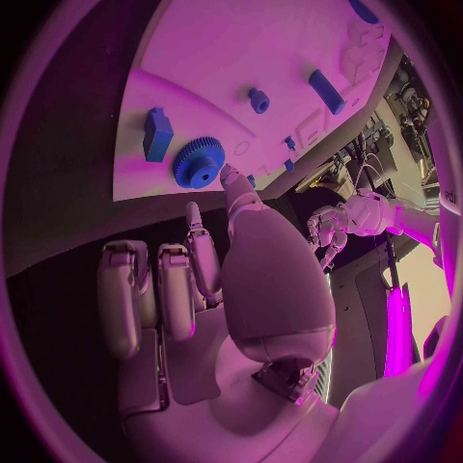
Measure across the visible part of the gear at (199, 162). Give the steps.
True size ≈ 5.4 cm
Edge pixels: (179, 183), (219, 143)
Apparent size = √((219 - 179)² + (183 - 143)²) = 57 px
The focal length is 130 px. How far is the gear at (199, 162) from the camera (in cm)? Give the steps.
Depth = focal length · true size / apparent size = 130 · 5.4 / 57 = 12.3 cm
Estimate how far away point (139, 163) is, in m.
0.094
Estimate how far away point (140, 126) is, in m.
0.069
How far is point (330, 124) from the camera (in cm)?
18.8
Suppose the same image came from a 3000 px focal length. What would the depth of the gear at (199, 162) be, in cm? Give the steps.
Depth = focal length · true size / apparent size = 3000 · 5.4 / 57 = 284.2 cm
